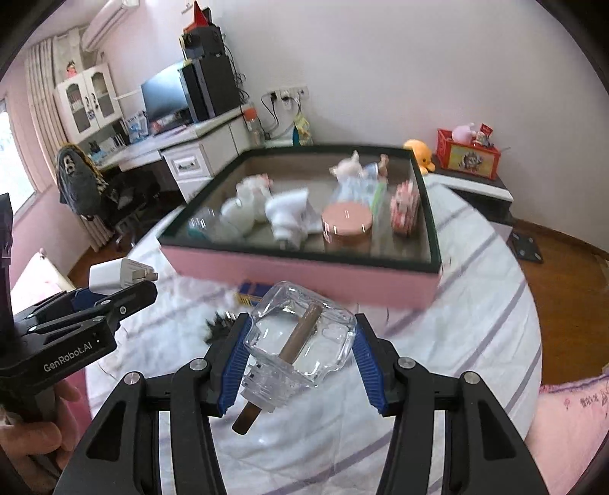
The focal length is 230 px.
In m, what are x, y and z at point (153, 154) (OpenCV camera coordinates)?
(-0.825, -0.603, 1.031)

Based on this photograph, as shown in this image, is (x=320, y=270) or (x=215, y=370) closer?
(x=215, y=370)

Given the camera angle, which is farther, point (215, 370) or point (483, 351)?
point (483, 351)

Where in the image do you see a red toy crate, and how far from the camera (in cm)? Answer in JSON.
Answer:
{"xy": [468, 156], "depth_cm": 84.2}

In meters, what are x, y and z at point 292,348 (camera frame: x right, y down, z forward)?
(-0.003, 0.041, 0.104)

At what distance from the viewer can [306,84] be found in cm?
103.8

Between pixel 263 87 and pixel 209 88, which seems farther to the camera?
pixel 263 87

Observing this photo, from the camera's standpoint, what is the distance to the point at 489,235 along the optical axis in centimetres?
22.3

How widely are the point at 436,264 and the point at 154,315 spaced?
277 mm

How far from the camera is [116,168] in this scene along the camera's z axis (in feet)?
4.173

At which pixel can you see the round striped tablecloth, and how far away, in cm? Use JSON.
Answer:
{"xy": [457, 324], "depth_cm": 16.4}

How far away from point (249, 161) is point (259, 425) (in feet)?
1.256

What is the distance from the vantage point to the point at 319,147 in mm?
335

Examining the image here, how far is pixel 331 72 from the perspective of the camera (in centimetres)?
94.8

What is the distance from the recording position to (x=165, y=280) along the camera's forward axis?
0.257m

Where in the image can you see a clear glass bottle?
(301, 339)

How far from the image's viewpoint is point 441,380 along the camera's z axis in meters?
0.067

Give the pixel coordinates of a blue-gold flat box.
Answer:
[253,297]

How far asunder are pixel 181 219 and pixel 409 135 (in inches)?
50.60

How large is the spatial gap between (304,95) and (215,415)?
1433 mm

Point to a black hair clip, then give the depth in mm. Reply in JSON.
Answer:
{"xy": [217, 328], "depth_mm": 202}

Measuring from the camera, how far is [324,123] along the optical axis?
1194 millimetres
